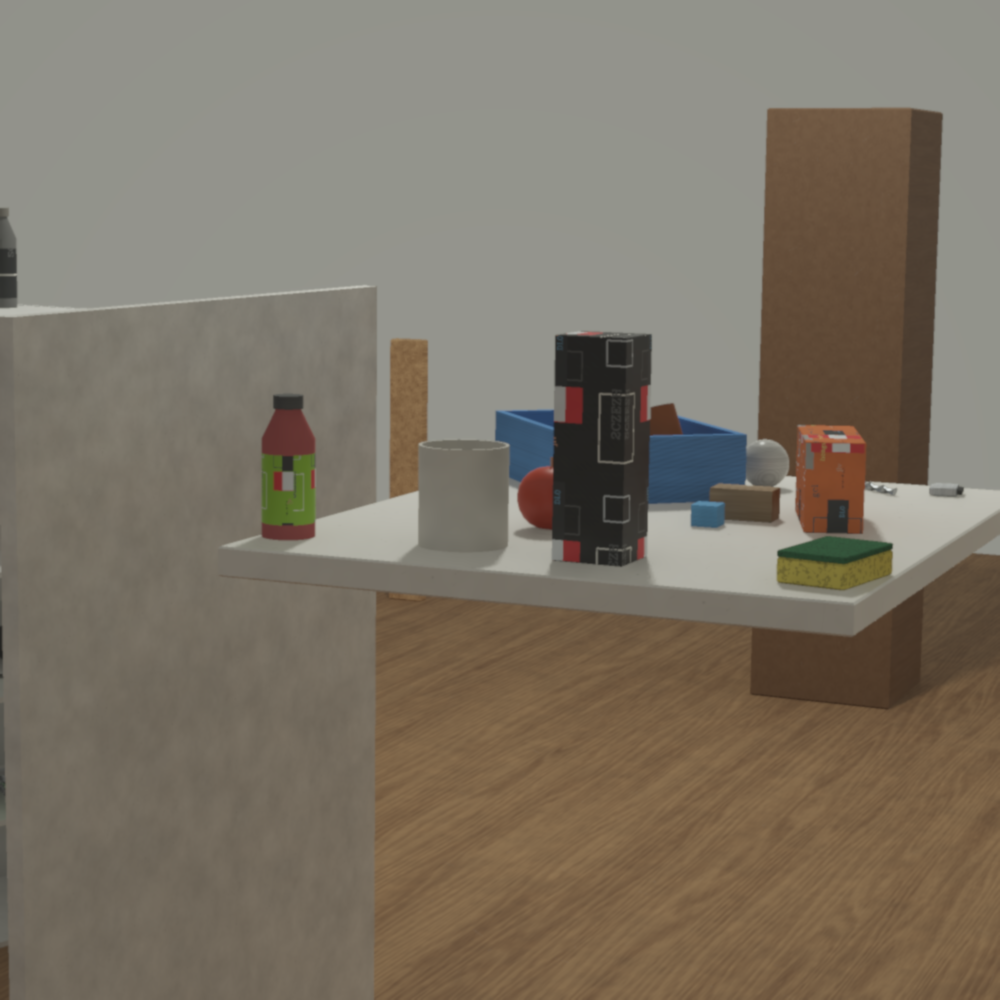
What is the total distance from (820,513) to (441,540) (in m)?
0.41

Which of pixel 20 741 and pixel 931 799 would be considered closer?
pixel 20 741

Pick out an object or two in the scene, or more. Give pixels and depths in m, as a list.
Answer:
- sponge (834,562): 1.960 m
- block (748,502): 2.351 m

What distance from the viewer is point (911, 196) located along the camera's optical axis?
470.4cm

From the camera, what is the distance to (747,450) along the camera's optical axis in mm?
2598

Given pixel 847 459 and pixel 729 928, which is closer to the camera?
pixel 847 459

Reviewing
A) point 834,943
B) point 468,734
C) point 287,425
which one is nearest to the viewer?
point 287,425

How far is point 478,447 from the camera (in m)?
2.21

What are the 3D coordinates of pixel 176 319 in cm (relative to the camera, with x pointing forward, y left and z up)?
(248.2, 36.0, 20.1)

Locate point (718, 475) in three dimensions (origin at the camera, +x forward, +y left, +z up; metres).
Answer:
(2.492, -0.244, 0.027)

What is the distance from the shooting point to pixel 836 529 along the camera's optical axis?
7.476 ft

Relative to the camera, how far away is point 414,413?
5.93 metres

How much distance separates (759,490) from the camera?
2.35 meters

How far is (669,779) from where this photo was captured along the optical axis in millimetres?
4253

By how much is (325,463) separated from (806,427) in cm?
69.7

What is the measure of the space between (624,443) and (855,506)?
339 millimetres

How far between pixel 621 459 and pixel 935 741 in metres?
2.69

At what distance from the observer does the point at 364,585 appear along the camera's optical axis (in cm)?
209.4
